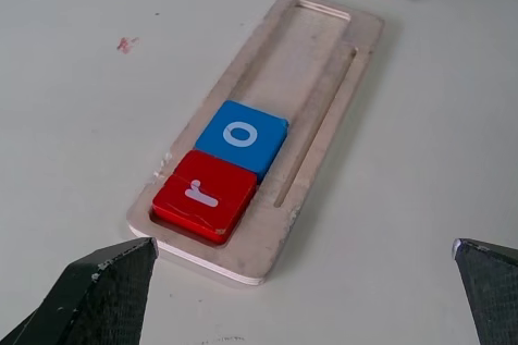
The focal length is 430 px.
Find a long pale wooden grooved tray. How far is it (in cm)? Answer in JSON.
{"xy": [298, 70], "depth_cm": 20.8}
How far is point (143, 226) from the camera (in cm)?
16.0
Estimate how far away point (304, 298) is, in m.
0.155
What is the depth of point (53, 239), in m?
0.158
